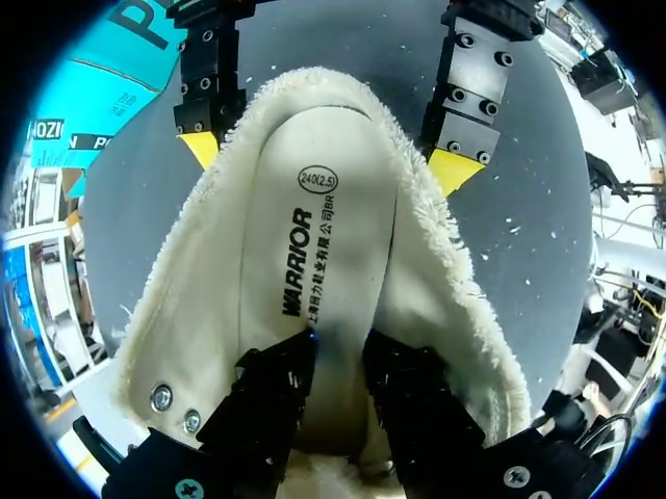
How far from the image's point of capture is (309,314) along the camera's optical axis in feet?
0.332

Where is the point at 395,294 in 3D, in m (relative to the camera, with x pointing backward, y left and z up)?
(-0.089, -0.024, -0.016)

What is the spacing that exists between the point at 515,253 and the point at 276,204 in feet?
0.443

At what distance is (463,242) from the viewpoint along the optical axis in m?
0.103

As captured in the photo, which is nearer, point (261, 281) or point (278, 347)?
point (278, 347)

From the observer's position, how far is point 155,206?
0.123 metres

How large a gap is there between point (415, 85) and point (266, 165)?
95 millimetres

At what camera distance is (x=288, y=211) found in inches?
3.80

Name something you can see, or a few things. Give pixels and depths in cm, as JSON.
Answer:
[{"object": "cream insole", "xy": [312, 251], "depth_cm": 9.7}]

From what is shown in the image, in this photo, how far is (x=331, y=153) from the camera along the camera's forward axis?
89 millimetres

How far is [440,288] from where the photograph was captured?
68 mm

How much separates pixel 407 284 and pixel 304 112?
88 mm

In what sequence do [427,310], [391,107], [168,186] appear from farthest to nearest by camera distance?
[168,186], [391,107], [427,310]

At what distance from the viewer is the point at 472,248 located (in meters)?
0.103

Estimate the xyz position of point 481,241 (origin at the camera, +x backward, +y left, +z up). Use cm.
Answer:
(-10.2, -7.7, 0.8)

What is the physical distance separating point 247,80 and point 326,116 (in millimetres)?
78

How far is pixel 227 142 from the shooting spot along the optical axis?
0.069m

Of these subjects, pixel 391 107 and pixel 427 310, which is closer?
pixel 427 310
